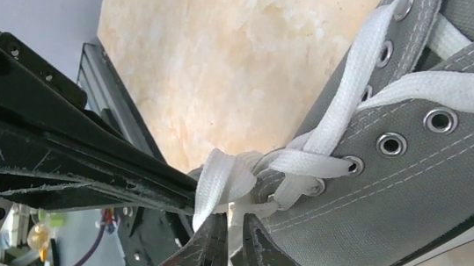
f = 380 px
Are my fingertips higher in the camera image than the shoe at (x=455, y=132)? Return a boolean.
False
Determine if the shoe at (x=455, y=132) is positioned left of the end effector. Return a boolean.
False
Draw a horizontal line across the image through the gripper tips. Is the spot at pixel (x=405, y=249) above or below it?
Below
